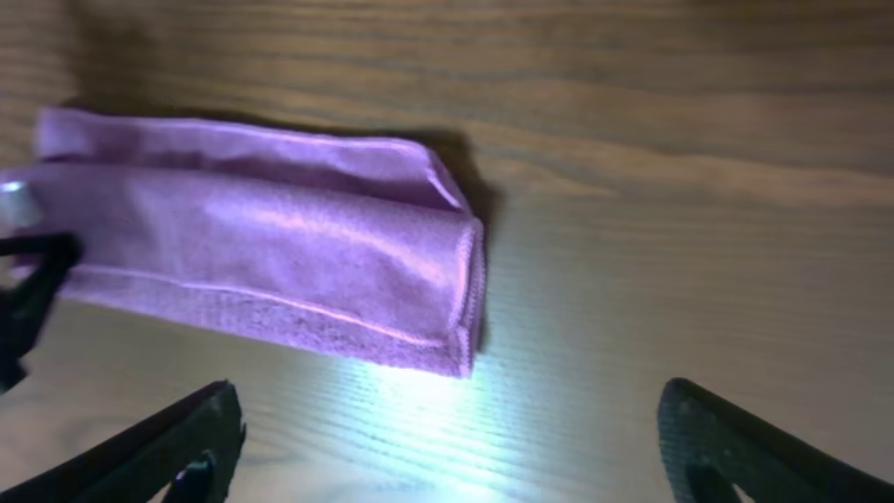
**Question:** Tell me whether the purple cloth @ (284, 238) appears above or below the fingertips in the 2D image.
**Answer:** above

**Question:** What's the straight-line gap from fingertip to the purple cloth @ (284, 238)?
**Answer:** 18.8 centimeters

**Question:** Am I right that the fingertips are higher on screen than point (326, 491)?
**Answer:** yes

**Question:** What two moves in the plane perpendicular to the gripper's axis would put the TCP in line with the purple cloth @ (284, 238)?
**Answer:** left: 9.0 centimeters, then down: 2.9 centimeters

